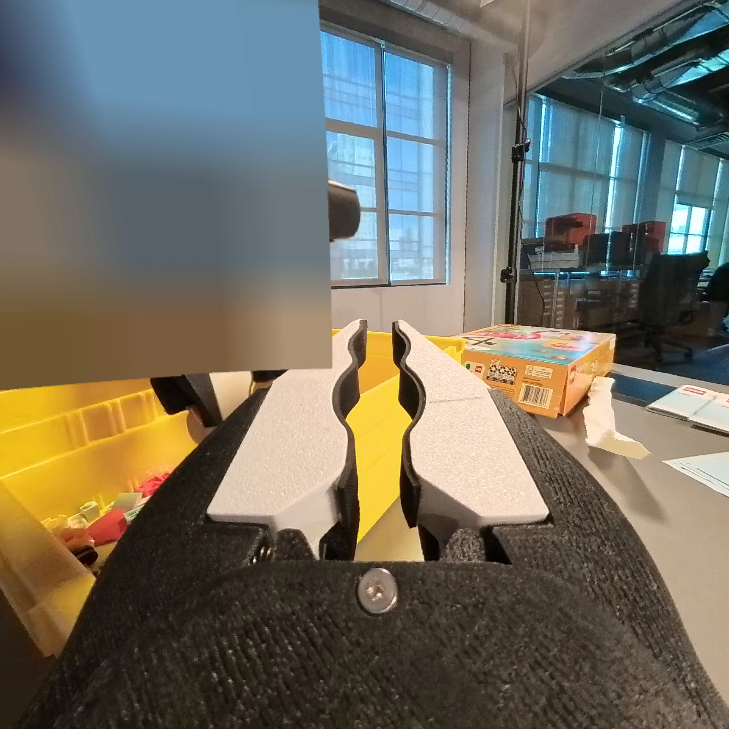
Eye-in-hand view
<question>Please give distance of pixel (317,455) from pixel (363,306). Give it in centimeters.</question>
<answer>319.9 cm</answer>
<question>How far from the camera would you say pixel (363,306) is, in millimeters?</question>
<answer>3225 mm</answer>
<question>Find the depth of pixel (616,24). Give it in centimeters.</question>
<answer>219.4 cm</answer>
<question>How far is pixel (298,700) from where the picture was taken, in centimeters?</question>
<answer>4.2 cm</answer>
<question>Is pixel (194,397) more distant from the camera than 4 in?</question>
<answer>Yes</answer>
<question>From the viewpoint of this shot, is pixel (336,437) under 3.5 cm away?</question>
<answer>No</answer>
